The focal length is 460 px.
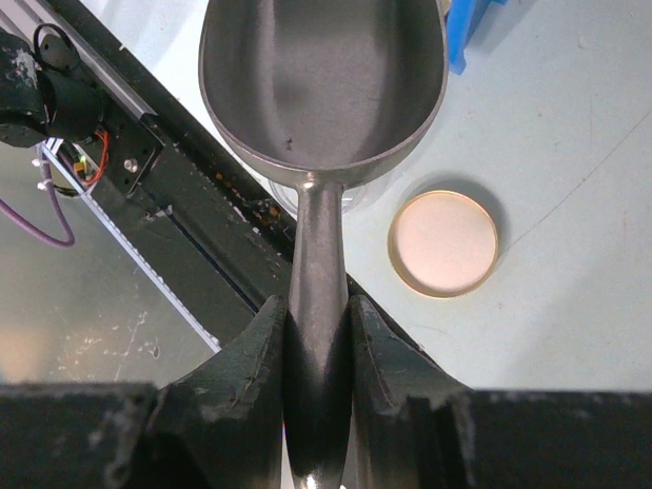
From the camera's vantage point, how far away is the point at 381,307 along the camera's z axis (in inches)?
15.44

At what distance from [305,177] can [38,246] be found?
0.534m

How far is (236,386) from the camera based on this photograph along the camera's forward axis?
77 millimetres

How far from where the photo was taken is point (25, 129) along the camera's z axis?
38.2 centimetres

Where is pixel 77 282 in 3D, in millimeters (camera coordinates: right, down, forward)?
(-292, 45, 526)

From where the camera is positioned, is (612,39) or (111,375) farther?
(111,375)

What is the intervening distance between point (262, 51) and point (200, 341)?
359mm

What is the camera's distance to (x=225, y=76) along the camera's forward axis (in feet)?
0.514

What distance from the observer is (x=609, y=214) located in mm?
322

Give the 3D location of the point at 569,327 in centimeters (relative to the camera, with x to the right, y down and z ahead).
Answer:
(18.2, 6.2, 33.8)

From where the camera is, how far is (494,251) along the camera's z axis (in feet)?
1.137

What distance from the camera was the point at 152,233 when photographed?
473 millimetres

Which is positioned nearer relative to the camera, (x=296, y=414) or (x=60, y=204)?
(x=296, y=414)

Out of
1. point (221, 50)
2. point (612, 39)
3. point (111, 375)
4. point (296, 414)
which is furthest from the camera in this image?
point (111, 375)

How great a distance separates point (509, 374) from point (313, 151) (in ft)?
0.936

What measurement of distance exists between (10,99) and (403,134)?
1.188ft

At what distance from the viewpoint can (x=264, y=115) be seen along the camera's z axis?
0.158m

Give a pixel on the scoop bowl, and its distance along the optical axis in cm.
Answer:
(323, 79), 16.5 cm
